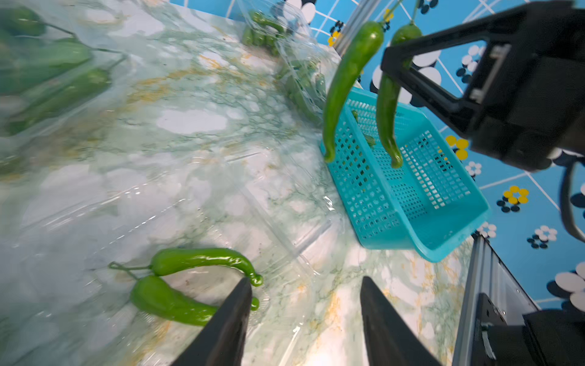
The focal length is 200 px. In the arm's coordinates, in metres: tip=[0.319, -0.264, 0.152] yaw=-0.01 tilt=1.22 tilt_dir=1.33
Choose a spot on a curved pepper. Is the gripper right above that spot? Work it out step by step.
Curved pepper: at (173, 260)
Where the gripper would land: (221, 319)
Error right in the picture: about -0.054 m
Error up in the picture: about 0.036 m
Picture right, in the arm's axes = (cos(yaw), sin(yaw)) = (cos(-0.01), sin(-0.01)) = (1.000, -0.010)
Picture up, in the arm's axes = (-sin(yaw), cos(yaw)) = (0.010, 1.000)
Move = error right * picture right + error up * picture up = -0.054 * (1.000, -0.010) + 0.036 * (0.010, 1.000) = (-0.054, 0.037) m
Target = tip + move = (0.319, -0.264) + (-0.054, 0.037) = (0.265, -0.227) m
Distance to move = sqrt((-0.054)^2 + 0.037^2) = 0.065 m
Lined up (within 0.02 m)? 0.065 >= 0.02, so no
